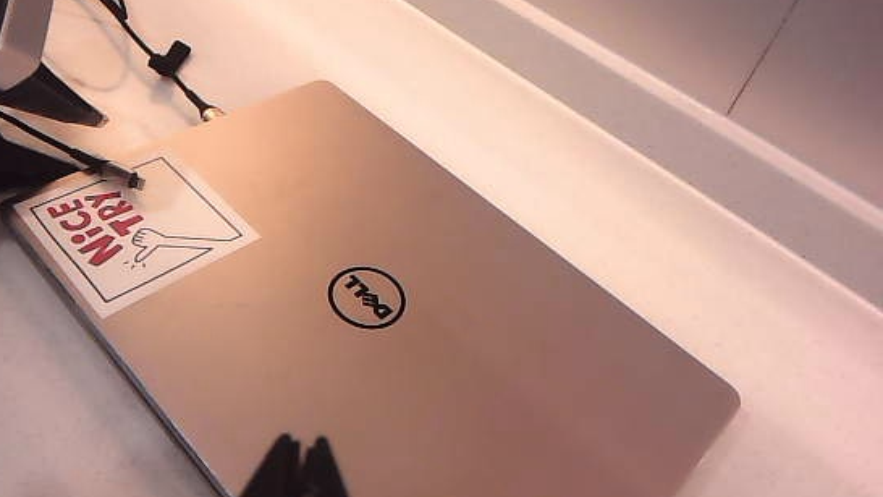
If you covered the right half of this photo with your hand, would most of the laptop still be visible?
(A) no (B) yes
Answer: B
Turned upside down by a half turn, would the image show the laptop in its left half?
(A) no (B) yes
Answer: A
